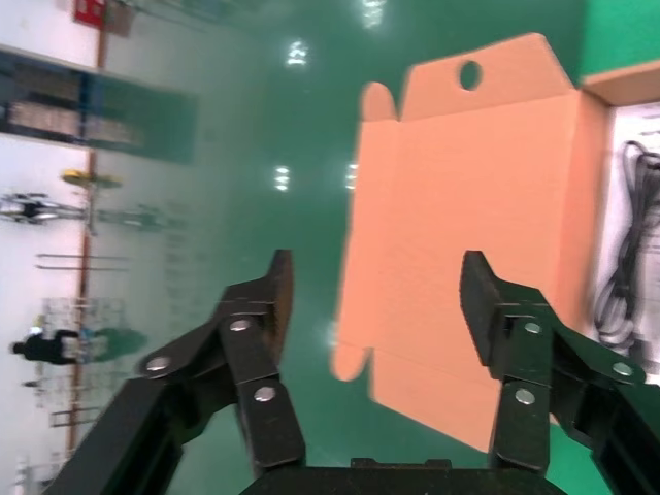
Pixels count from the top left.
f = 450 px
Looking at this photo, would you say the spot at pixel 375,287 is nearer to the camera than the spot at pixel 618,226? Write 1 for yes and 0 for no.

0

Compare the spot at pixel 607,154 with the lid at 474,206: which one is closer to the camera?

The closer one is the spot at pixel 607,154.

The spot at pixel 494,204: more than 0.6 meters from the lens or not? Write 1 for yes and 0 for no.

0

